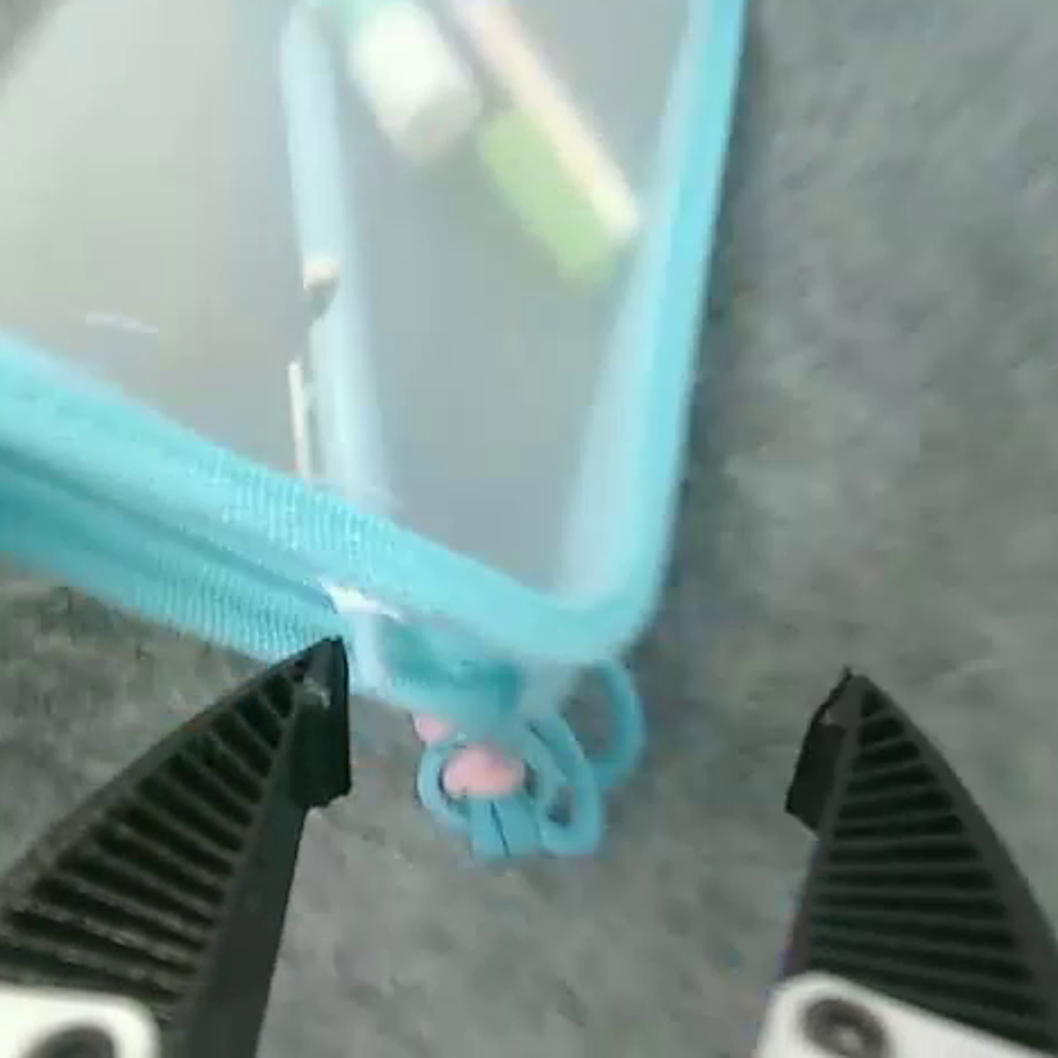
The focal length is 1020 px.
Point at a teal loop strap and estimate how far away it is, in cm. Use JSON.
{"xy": [556, 814], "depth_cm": 22.1}
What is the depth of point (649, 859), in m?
0.23
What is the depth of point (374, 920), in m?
0.22
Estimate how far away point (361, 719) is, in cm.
22.4
